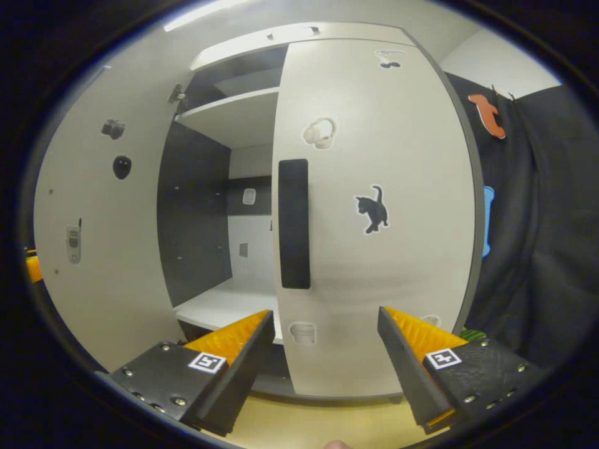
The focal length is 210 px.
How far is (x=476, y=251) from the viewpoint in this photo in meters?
0.172

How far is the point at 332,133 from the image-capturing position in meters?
0.209

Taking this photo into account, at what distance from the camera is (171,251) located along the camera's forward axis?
1.112 feet

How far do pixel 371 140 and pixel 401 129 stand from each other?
1.72 inches

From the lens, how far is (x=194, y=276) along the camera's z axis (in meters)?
0.402

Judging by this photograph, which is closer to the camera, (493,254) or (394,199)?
(394,199)

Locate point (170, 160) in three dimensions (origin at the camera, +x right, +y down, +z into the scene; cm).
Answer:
(-26.5, -14.5, 32.2)

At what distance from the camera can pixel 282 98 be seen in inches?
8.66

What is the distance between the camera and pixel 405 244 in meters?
0.197

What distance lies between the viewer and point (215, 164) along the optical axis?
0.491 metres

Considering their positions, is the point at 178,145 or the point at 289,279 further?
the point at 178,145

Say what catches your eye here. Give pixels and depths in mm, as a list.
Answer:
- black cat sticker [372, 209]: 204 mm
- black handle [294, 223]: 189 mm

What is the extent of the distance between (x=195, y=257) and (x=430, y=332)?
1.526ft

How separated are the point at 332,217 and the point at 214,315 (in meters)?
0.289

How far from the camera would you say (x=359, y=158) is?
0.670 feet

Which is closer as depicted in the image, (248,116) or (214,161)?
(248,116)

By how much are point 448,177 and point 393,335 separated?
0.669 feet

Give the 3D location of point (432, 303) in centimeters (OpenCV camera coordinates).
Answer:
(16.4, 11.3, 19.0)
